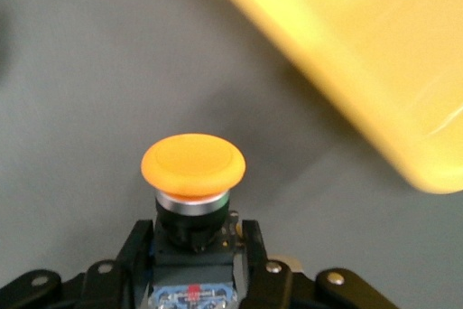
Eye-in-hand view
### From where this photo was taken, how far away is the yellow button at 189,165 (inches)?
4.8 in

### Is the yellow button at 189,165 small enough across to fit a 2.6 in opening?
yes

